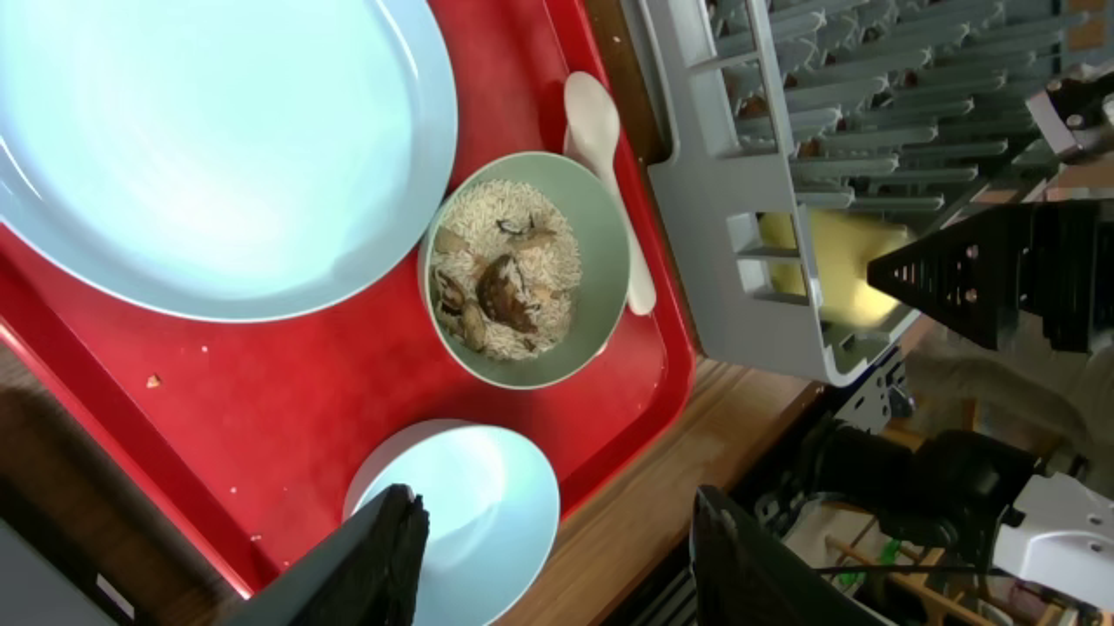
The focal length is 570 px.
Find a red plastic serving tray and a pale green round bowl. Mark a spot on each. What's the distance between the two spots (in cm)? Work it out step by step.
Red plastic serving tray: at (241, 440), depth ≈ 26.7 cm
Pale green round bowl: at (575, 190), depth ≈ 30.8 cm
Offset across the image ≈ 20.5 cm
Depth offset = 30.8 − 26.7 = 4.1 cm
Distance = √(offset across the image² + depth offset²) = √(20.5² + 4.1²) = 20.9 cm
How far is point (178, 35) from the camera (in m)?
0.227
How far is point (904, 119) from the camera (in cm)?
44.2
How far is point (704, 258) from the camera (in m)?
0.379
